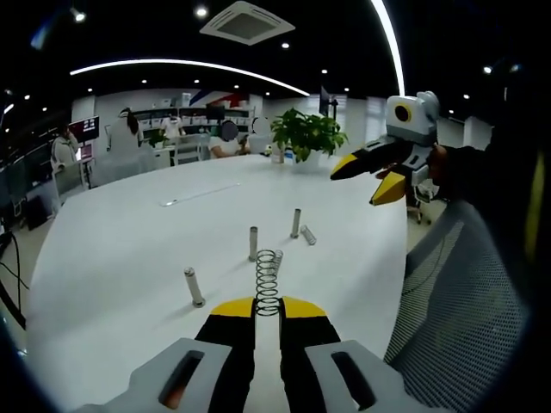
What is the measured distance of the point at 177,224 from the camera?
377mm

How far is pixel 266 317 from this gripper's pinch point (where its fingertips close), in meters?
0.101

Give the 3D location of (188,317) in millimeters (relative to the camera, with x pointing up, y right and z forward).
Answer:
(-125, -99, 178)

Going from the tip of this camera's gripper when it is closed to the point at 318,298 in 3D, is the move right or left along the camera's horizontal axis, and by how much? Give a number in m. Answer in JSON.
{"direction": "right", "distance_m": 0.060}

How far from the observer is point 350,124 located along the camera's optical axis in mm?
4843

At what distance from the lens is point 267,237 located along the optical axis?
1.169 feet

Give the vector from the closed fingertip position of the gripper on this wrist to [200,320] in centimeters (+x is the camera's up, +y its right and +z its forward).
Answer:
(-6.8, -8.7, 6.1)

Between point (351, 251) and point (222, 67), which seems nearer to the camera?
point (351, 251)

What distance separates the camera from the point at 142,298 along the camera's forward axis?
0.184m

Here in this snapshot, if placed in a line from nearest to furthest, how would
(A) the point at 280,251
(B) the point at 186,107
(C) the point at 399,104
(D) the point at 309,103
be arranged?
(C) the point at 399,104 → (A) the point at 280,251 → (B) the point at 186,107 → (D) the point at 309,103

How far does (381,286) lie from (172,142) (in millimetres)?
3765

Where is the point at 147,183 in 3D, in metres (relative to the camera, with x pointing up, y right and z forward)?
(0.137, -0.560, 0.681)

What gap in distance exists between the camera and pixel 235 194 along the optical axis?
0.580 m

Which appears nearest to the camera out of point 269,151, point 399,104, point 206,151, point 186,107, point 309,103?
point 399,104

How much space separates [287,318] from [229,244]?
25.9 cm

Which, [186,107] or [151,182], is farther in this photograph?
[186,107]

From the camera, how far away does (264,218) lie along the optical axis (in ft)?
1.416

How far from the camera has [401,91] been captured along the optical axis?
2.754 meters

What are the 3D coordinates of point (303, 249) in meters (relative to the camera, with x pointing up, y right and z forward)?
(-0.066, 0.059, 0.324)

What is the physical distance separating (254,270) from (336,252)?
6.09 inches

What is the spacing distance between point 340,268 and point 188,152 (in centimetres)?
319.1

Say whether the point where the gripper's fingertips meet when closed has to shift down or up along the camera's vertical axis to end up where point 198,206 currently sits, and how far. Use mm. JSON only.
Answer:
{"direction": "up", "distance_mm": 77}

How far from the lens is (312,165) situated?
0.909 meters

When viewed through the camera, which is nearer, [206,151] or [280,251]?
[280,251]

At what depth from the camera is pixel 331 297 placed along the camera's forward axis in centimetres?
22.2

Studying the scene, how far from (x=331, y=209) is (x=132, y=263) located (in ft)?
1.641

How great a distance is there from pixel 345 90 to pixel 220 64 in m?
3.862
